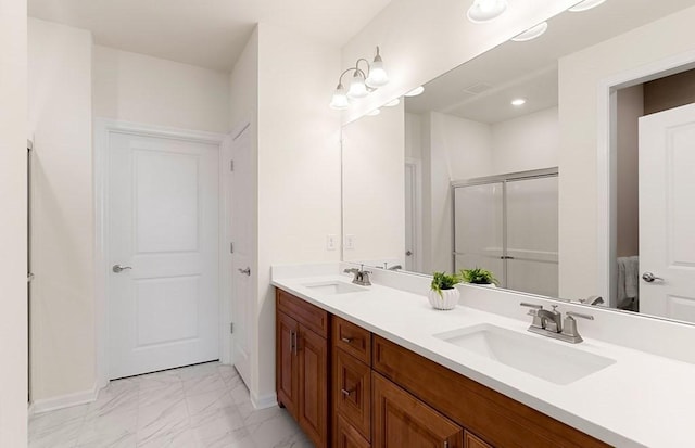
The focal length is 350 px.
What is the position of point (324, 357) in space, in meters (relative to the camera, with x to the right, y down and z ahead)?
(-0.11, 0.65, 1.72)

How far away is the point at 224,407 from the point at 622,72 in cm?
276

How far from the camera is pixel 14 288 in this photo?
0.72 meters

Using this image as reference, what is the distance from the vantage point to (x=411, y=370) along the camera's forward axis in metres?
1.15

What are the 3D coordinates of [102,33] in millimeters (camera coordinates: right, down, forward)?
(-1778, -1388, 2557)

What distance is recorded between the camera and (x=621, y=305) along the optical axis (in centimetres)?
115

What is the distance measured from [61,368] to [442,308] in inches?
104

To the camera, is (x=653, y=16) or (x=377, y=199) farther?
(x=377, y=199)

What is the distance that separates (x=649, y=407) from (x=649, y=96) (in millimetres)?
898

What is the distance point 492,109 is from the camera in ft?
5.40

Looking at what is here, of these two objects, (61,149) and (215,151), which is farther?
(215,151)

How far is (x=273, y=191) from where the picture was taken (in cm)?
243

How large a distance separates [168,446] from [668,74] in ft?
9.00

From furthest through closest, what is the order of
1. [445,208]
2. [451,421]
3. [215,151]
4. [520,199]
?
[215,151] > [445,208] > [520,199] > [451,421]

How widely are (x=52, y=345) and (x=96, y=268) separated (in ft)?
1.87

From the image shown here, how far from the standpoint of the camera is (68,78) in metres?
2.48

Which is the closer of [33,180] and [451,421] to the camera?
[451,421]

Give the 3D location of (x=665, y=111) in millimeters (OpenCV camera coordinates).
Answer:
(947, -337, 1050)

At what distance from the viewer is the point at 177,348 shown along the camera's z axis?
3.06 meters

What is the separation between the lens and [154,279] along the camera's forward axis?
299 cm

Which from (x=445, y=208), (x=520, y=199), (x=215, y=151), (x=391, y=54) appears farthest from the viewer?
(x=215, y=151)

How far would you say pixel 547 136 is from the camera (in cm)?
139

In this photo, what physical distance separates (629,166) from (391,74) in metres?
1.49
